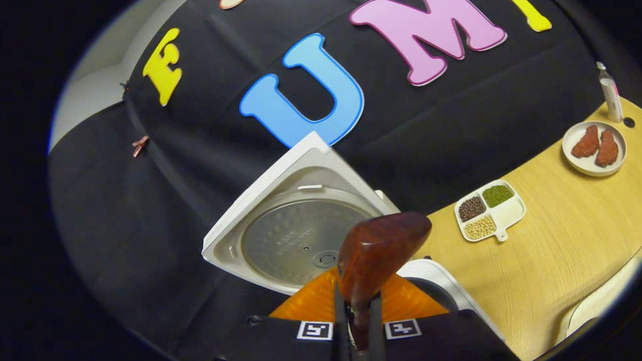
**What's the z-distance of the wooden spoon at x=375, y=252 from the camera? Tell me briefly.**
In this image, the depth of the wooden spoon at x=375, y=252 is roughly 7.3 cm.

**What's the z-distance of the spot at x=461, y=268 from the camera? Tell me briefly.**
In this image, the depth of the spot at x=461, y=268 is roughly 33.3 cm.

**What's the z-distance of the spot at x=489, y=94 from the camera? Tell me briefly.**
In this image, the depth of the spot at x=489, y=94 is roughly 37.0 cm.

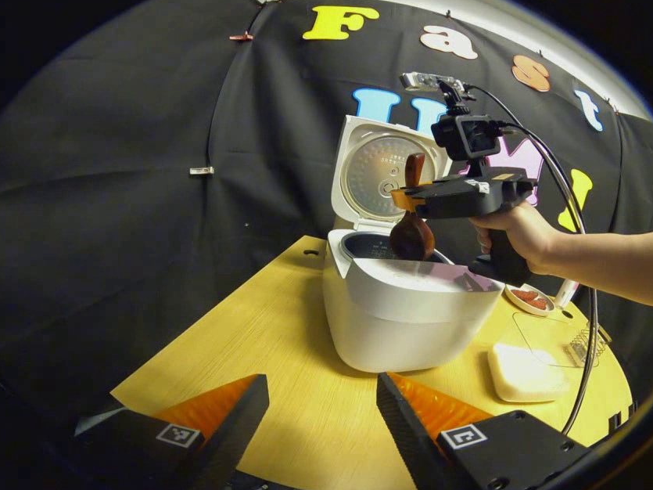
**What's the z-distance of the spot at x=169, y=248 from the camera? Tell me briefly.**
In this image, the depth of the spot at x=169, y=248 is roughly 73.3 cm.

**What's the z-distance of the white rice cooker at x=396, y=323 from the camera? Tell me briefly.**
In this image, the depth of the white rice cooker at x=396, y=323 is roughly 27.3 cm.

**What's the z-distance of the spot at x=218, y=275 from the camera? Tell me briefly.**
In this image, the depth of the spot at x=218, y=275 is roughly 92.5 cm.

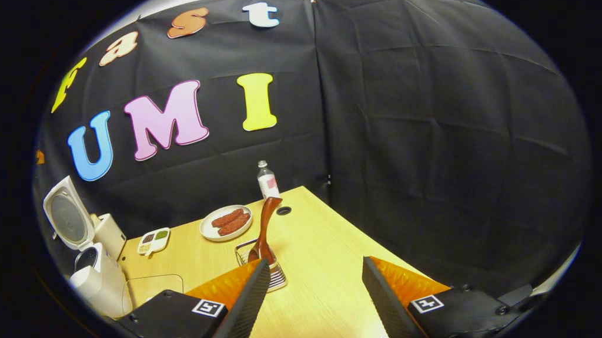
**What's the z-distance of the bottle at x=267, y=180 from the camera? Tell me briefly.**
In this image, the depth of the bottle at x=267, y=180 is roughly 66.7 cm.

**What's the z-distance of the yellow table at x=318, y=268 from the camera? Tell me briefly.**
In this image, the depth of the yellow table at x=318, y=268 is roughly 38.5 cm.

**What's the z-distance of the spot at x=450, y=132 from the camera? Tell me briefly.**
In this image, the depth of the spot at x=450, y=132 is roughly 52.4 cm.

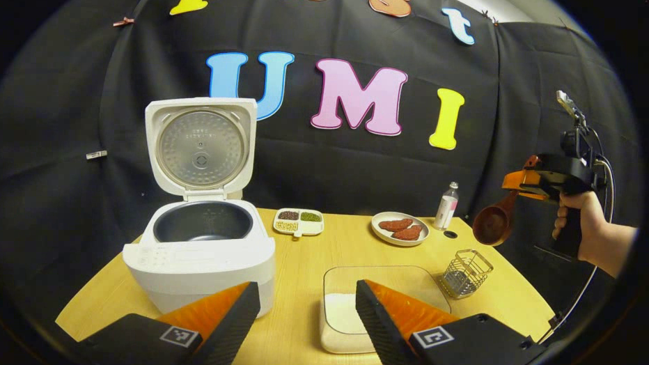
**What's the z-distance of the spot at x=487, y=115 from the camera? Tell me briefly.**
In this image, the depth of the spot at x=487, y=115 is roughly 84.6 cm.

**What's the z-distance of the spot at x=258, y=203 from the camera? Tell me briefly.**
In this image, the depth of the spot at x=258, y=203 is roughly 85.3 cm.

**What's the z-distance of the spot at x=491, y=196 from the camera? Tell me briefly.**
In this image, the depth of the spot at x=491, y=196 is roughly 91.0 cm.

